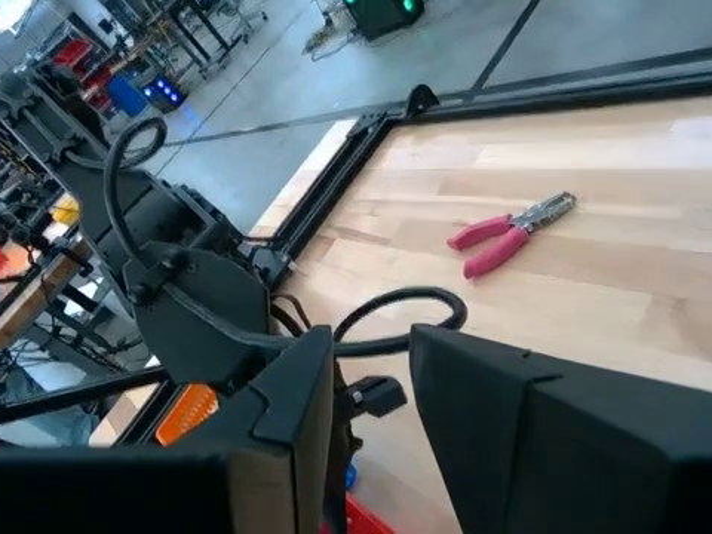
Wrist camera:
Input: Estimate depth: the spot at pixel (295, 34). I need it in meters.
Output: 4.981 m or so.
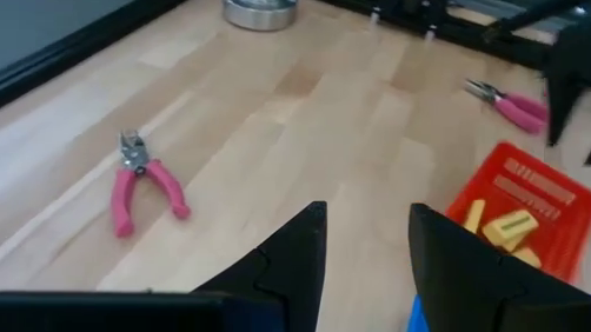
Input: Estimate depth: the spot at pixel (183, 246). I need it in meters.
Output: 0.362 m or so.
